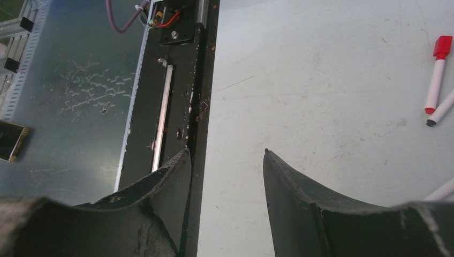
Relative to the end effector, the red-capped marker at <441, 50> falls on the right.
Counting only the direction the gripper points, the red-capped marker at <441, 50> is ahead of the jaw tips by 17.6 centimetres.
